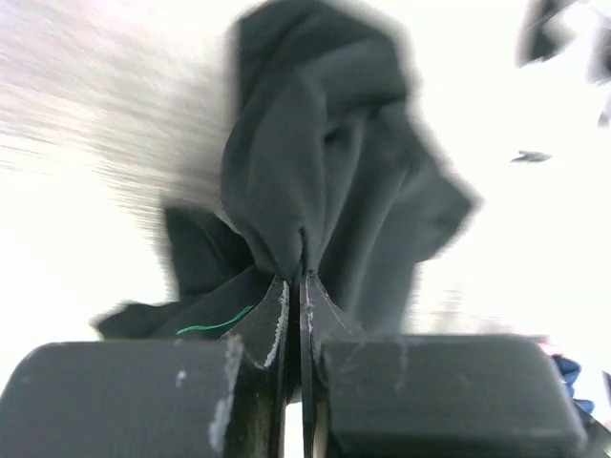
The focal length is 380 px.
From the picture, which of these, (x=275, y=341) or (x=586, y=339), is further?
(x=586, y=339)

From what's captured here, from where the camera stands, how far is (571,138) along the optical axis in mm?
500

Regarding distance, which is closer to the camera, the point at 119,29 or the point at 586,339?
the point at 119,29

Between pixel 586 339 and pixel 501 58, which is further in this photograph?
pixel 586 339

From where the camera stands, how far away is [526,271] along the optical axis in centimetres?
54.7

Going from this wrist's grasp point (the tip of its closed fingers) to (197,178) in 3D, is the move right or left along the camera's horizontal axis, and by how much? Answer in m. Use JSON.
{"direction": "left", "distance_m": 0.084}

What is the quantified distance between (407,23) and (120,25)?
0.796ft

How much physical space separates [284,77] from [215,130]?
70mm

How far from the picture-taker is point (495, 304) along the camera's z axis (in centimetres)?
53.6

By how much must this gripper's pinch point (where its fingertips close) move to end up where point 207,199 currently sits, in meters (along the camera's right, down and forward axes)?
(-0.078, -0.044, 0.159)

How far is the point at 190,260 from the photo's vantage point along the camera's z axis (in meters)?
0.302

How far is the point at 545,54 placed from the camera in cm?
43.1

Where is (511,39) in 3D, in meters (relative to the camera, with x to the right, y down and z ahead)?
(0.222, -0.208, 0.402)

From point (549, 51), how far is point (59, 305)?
1.844 feet

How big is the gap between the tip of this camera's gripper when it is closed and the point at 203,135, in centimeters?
18.7

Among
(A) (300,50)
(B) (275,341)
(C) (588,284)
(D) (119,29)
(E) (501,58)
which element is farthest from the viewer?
(C) (588,284)

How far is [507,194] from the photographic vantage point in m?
0.476

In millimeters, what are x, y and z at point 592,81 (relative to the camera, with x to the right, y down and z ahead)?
(373, -195, 483)

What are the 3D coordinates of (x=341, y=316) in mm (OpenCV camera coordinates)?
(9, 22, 96)

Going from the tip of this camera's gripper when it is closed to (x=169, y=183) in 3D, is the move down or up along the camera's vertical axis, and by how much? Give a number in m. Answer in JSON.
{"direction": "up", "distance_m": 0.055}

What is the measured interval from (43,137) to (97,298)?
0.124m

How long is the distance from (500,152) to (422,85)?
0.150 metres

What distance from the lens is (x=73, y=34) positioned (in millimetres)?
239

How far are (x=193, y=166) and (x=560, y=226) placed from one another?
536mm

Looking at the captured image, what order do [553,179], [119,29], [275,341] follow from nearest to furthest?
[275,341]
[119,29]
[553,179]

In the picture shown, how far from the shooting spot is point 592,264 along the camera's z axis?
24.75 inches

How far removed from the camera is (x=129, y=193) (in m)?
0.281
